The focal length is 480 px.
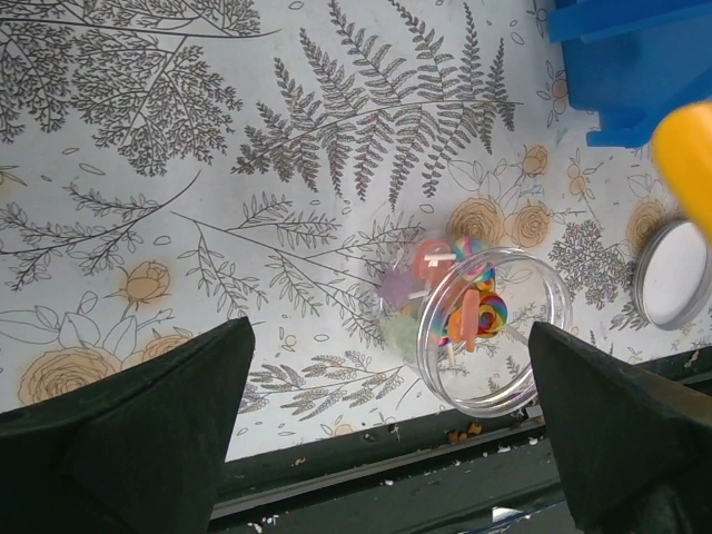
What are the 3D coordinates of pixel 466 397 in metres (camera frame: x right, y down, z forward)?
(0.071, 0.084, 0.301)

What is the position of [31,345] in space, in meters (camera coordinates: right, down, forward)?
(-0.136, 0.033, 0.211)

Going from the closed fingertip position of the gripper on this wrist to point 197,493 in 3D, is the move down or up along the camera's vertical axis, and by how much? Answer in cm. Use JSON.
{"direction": "down", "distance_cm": 3.2}

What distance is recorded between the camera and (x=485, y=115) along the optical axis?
0.854 ft

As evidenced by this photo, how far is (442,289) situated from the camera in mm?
224

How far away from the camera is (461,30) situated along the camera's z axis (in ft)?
0.80

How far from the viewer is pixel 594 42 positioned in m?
0.24

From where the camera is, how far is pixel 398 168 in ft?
0.82

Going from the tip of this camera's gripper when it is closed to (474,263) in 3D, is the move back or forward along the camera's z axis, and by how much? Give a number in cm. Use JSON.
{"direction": "forward", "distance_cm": 9.4}

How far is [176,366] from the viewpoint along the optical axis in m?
0.10

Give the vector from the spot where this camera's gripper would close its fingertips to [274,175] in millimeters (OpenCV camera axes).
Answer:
(-48, -63, 80)

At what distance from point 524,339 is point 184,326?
0.21m

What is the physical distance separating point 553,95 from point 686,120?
4.12 inches

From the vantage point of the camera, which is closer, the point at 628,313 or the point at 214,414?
the point at 214,414

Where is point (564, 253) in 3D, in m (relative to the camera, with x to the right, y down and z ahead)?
(0.137, -0.009, 0.303)

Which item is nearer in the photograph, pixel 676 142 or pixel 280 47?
pixel 676 142

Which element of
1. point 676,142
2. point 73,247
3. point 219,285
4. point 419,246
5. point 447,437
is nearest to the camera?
point 676,142

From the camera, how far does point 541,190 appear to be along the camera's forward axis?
286 millimetres

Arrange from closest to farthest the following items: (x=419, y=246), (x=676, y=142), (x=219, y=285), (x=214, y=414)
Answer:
(x=214, y=414), (x=676, y=142), (x=219, y=285), (x=419, y=246)

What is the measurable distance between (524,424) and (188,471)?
0.30m

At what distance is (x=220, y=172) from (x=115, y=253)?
0.06m

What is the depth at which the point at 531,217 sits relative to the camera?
0.29 m

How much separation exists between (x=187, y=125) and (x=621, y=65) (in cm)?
21.0

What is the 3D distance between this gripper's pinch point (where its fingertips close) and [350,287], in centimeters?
10.8

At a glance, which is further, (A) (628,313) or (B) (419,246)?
(A) (628,313)

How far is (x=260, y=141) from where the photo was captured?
0.22 m

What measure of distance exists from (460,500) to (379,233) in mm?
198
